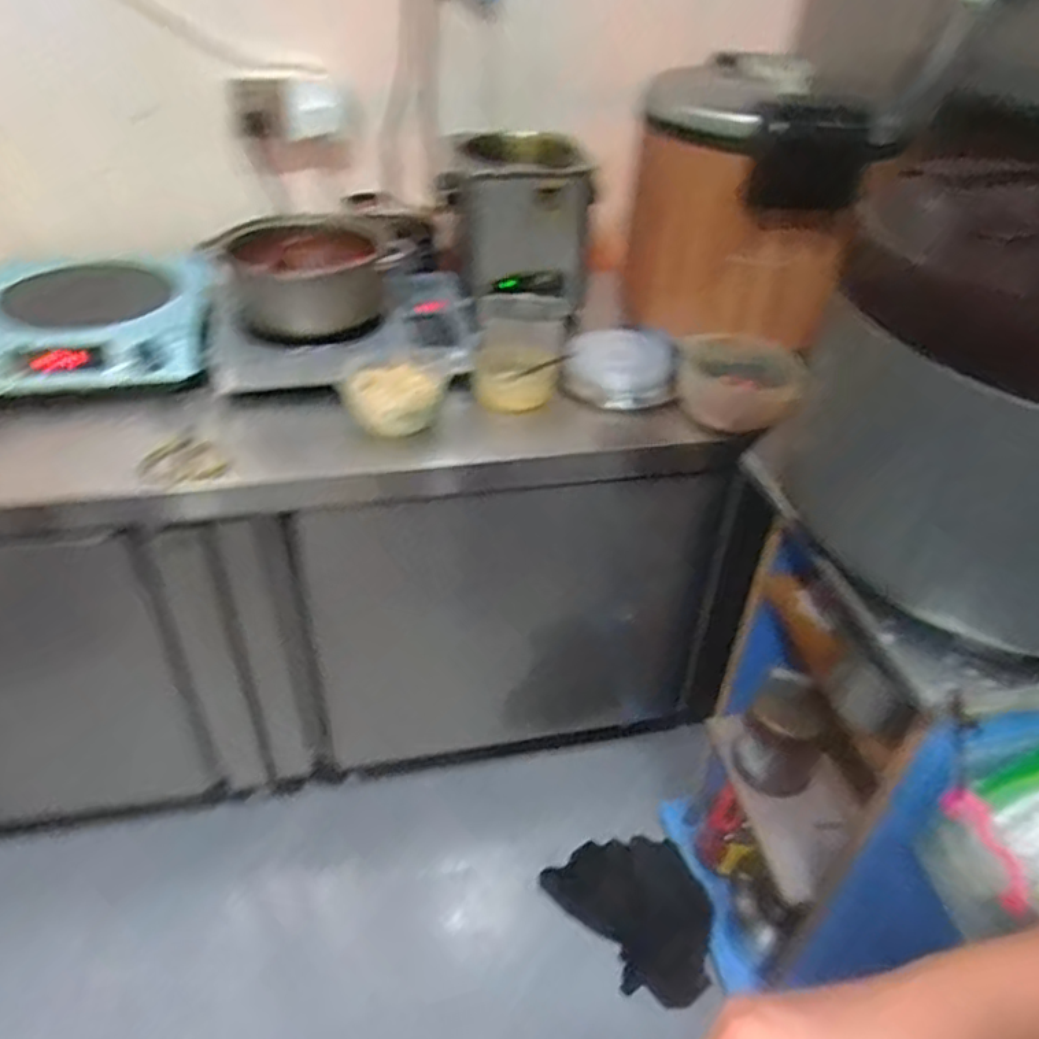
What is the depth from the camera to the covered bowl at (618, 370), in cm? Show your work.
Edge pixels: (560, 371), (676, 371)
True span across the line of sight ≈ 17.9 cm
Span in pixels = 676 − 560 = 116 px
Focal length ≈ 790 px
Depth = focal length × true span ÷ span in pixels = 790 × 17.9 ÷ 116 = 121.9 cm
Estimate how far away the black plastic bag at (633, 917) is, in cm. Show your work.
Edge pixels: (582, 844), (700, 996)
True span across the line of sight ≈ 33.2 cm
Span in pixels = √((700 − 582)² + (996 − 844)²) = 192 px
Depth = focal length × true span ÷ span in pixels = 790 × 33.2 ÷ 192 = 136.6 cm
